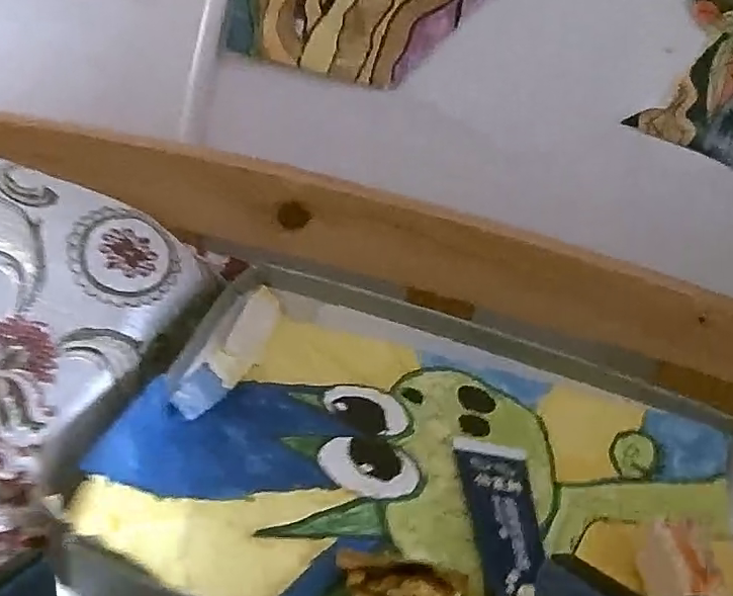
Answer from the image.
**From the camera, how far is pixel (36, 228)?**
About 37.0 centimeters.

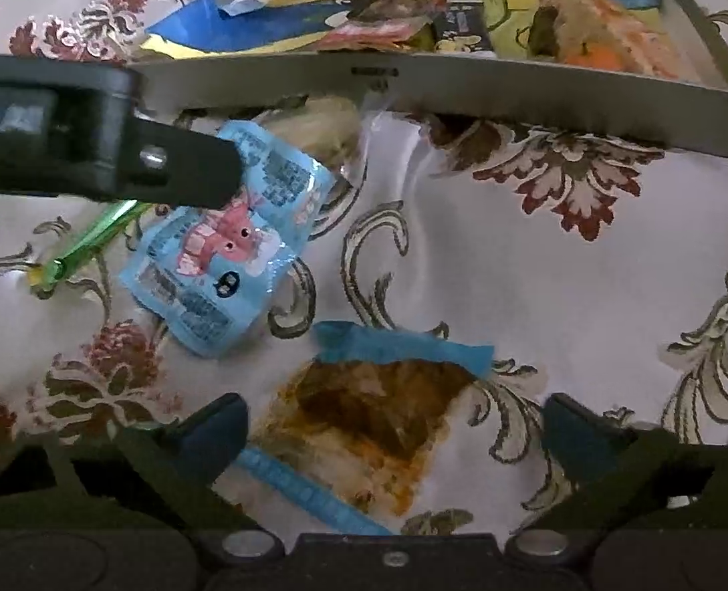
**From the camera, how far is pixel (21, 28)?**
About 29.1 centimeters.

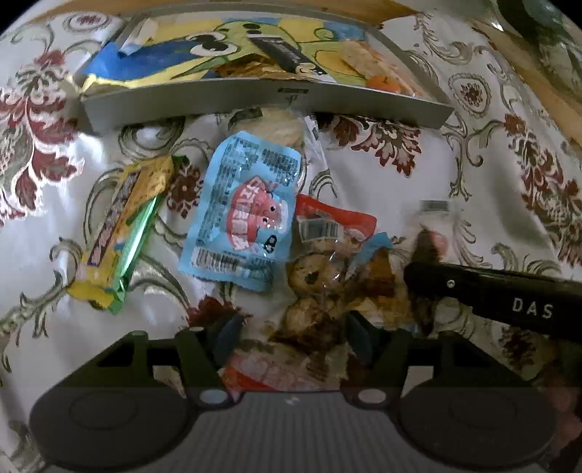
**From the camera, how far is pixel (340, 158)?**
About 21.0 centimeters.

